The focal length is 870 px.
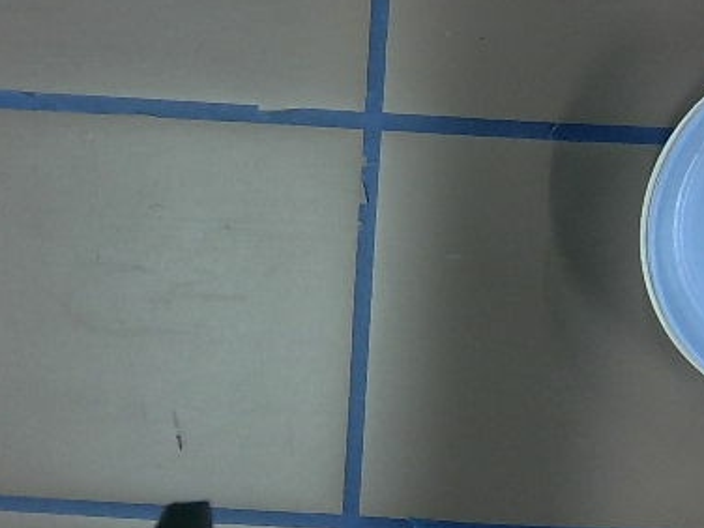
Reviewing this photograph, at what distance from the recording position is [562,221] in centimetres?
48.4

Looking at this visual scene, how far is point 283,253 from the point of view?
0.498 metres

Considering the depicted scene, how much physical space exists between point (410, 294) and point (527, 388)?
0.287 feet

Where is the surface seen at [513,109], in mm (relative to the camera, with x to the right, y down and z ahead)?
(90, -86, 473)

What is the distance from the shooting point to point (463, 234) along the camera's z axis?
48.9 cm

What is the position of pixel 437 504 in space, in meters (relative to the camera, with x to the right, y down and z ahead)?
(0.051, 0.142, 0.522)

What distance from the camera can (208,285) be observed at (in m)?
0.504

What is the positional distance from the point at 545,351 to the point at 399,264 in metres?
0.098

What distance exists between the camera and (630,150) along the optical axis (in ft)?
1.554

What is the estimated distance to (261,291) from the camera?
503 millimetres

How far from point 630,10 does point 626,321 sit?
0.574 feet

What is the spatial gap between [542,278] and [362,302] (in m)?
0.104

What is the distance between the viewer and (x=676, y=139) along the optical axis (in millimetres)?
447

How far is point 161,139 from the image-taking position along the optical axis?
48.9 cm

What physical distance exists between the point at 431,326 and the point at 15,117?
0.857 ft

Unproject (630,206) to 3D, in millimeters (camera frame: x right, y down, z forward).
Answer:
(157, -32, 480)

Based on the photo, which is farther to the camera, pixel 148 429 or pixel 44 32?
pixel 148 429

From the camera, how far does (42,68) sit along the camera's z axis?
0.485 metres

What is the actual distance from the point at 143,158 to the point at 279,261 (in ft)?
0.314
